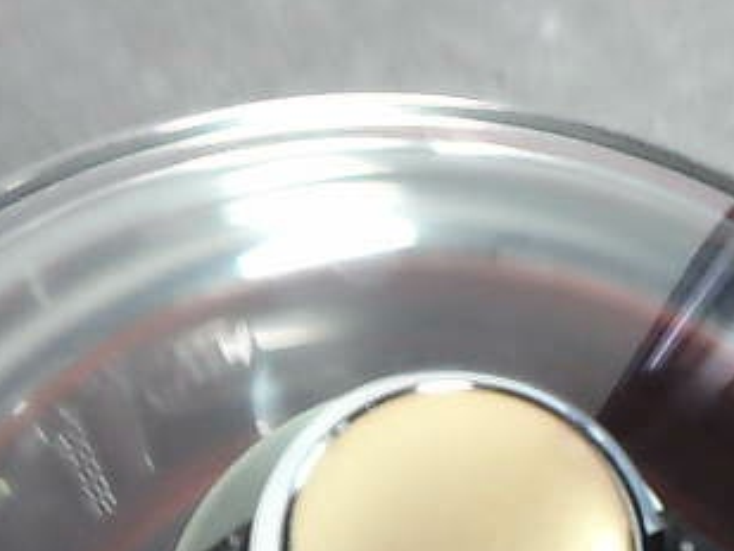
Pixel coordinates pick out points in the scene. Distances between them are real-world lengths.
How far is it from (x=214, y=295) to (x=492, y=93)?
0.864ft

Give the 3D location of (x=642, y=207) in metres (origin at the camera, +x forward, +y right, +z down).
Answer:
(0.205, 0.053, -0.013)

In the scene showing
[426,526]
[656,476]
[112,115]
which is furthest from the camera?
[112,115]

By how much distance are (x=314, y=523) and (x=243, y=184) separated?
115mm

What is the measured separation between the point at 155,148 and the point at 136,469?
62 millimetres

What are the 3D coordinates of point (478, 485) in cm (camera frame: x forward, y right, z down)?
(11.0, 1.1, 2.2)

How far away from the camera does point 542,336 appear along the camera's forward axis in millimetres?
206

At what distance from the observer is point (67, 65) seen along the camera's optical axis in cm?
45.3

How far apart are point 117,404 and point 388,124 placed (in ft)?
0.246

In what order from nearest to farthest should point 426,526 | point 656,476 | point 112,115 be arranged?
point 426,526
point 656,476
point 112,115

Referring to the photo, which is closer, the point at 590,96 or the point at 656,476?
the point at 656,476

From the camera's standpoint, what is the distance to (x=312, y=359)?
8.20 inches

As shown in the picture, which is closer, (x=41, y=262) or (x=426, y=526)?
(x=426, y=526)

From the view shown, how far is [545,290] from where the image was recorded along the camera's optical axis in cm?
20.6

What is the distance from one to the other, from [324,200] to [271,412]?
4.2 centimetres

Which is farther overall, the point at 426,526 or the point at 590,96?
the point at 590,96

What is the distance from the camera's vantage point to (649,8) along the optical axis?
1.565 ft

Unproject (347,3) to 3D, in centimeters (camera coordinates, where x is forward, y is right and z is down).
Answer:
(47.7, -0.8, -11.8)

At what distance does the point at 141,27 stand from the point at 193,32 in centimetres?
2.2

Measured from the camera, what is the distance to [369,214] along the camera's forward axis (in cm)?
21.2

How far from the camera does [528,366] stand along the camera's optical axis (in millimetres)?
206

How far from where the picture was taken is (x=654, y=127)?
0.436 meters

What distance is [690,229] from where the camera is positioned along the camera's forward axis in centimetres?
20.2
